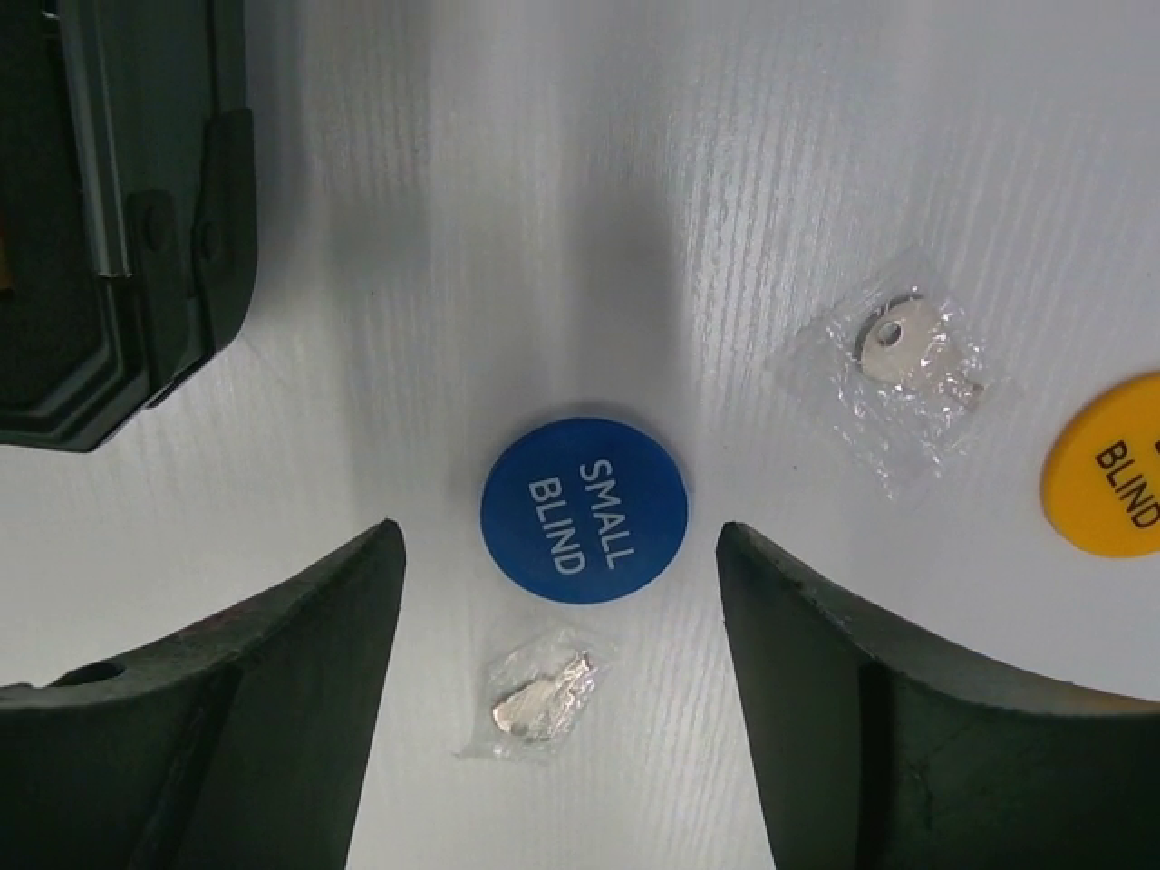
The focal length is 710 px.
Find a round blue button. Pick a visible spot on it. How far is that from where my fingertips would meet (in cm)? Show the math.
Where the fingertips would meet: pixel (562, 537), depth ≈ 14.9 cm
Round blue button: pixel (586, 499), depth ≈ 16.5 cm
Forward = object depth - fingertip depth = 16.5 - 14.9 = 1.6 cm
Right of the fingertips ≈ 0.5 cm
Down from the fingertips ≈ -0.7 cm
Straight-line distance = √(forward² + right² + down²) = √(1.6² + 0.5² + (-0.7)²) = 1.8 cm
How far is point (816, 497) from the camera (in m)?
0.17
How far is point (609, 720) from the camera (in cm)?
19.8
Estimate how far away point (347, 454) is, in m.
0.16
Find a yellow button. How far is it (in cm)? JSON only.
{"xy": [1101, 472], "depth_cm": 16.7}
